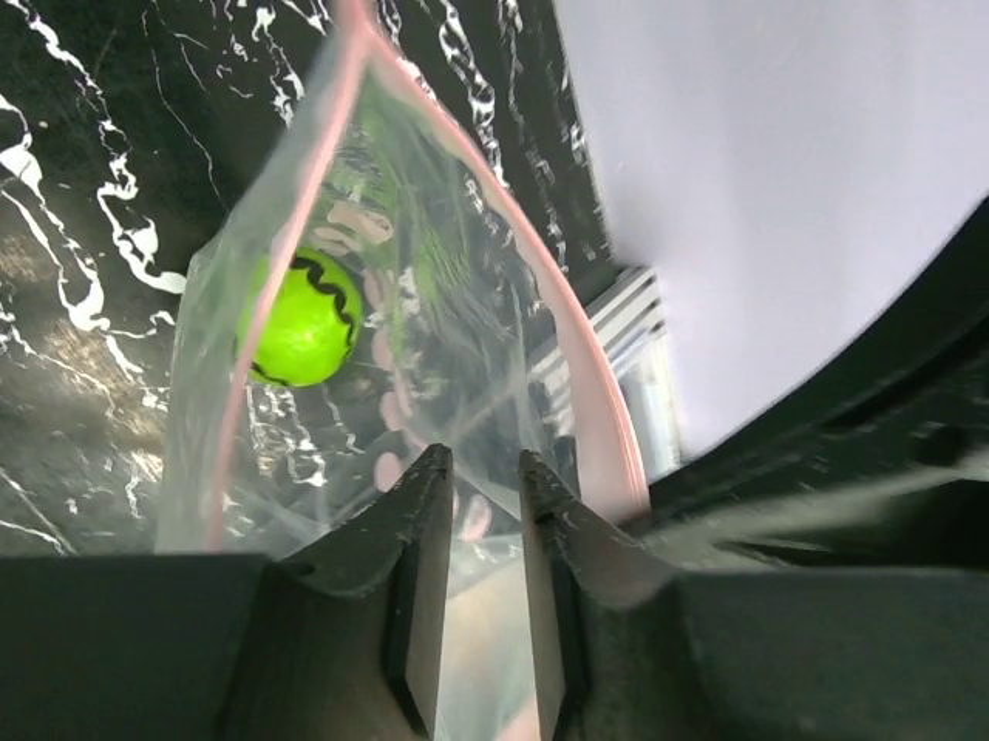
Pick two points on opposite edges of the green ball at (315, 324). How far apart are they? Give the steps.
Real span ≈ 5.1 cm
Opposite edges: (273, 309), (355, 340)
Span in pixels = √((355 − 273)² + (340 − 309)²) = 88 px
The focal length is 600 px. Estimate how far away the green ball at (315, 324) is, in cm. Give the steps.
Depth = focal length × real span / span in pixels = 600 × 5.1 / 88 = 34.8 cm
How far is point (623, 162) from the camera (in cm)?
62.3
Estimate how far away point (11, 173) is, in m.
0.29
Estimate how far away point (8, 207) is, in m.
0.29
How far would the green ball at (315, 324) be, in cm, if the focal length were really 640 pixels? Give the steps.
Depth = focal length × real span / span in pixels = 640 × 5.1 / 88 = 37.1 cm
